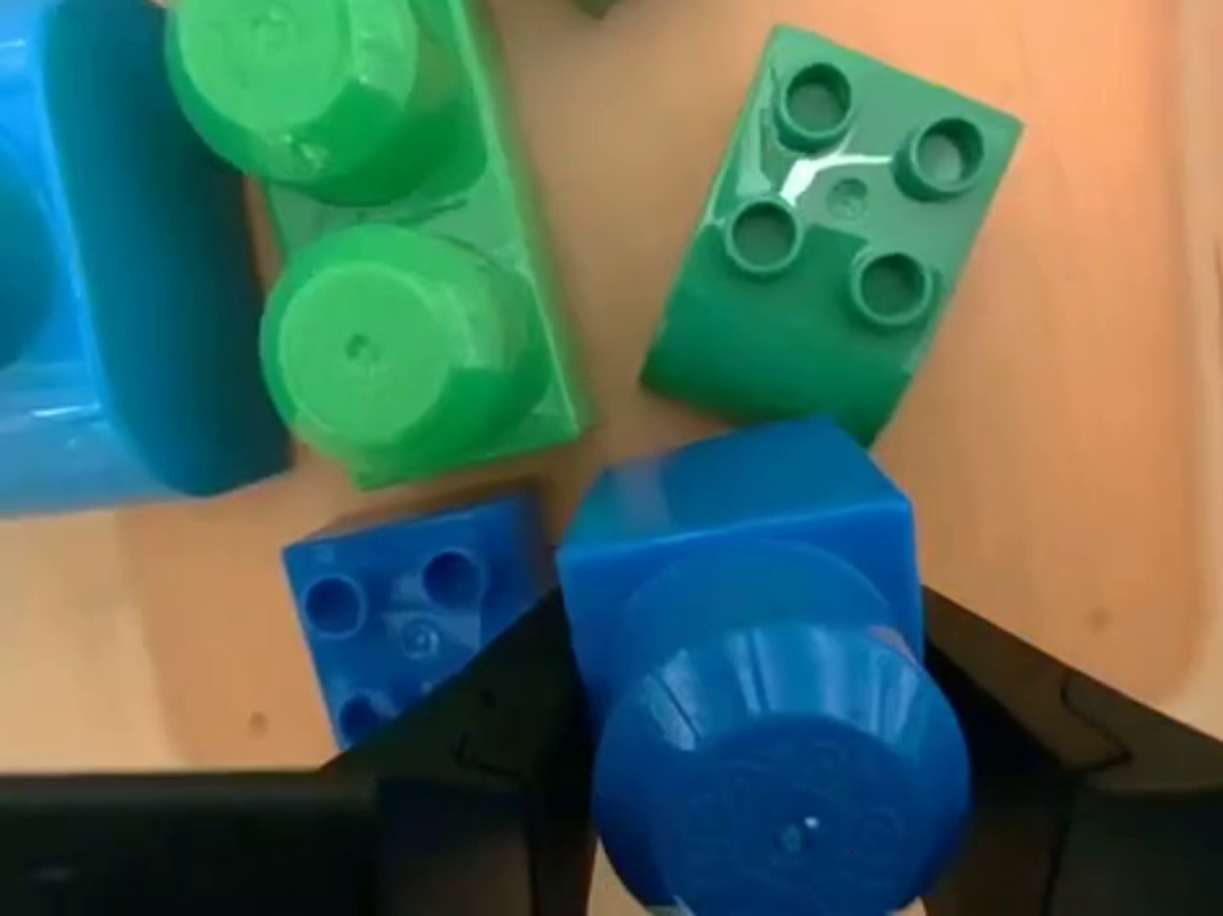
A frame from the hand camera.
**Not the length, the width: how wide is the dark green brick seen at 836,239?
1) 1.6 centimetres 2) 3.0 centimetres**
2

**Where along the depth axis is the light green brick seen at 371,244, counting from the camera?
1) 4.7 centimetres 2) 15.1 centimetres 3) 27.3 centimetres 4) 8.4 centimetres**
4

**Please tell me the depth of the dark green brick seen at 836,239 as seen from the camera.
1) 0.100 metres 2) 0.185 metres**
1

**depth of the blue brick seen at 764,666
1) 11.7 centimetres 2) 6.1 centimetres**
2

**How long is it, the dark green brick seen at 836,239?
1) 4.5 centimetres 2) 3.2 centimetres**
1

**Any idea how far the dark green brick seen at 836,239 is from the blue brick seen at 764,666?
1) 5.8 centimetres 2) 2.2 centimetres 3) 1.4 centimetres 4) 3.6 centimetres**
1

